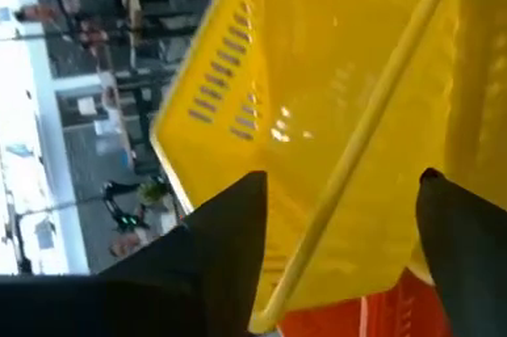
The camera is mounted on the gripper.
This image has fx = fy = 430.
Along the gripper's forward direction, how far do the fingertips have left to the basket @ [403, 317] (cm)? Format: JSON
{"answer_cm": 4.0}
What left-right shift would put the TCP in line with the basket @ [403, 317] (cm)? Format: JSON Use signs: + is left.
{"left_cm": -2.9}
